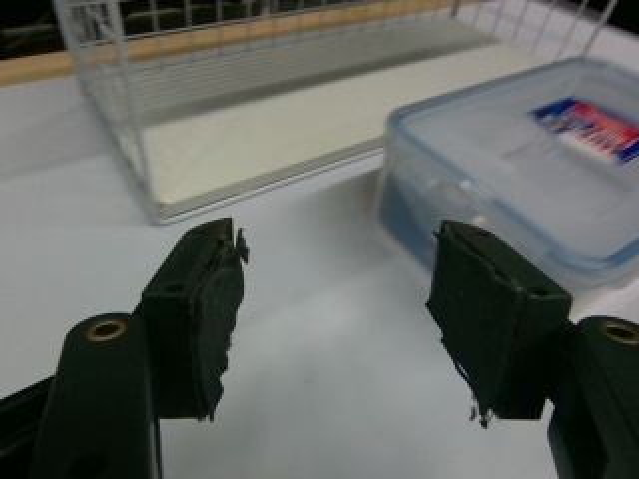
**What's the distance to the container at pixel 562,150 from the camera position? A rough figure will do.**
0.22 m

**Which object, the point at 328,40 or the point at 8,312, has more distance to the camera?**
the point at 328,40

**How far is the point at 328,398 to the container at pixel 562,150? A rough figure will do.**
0.16 m

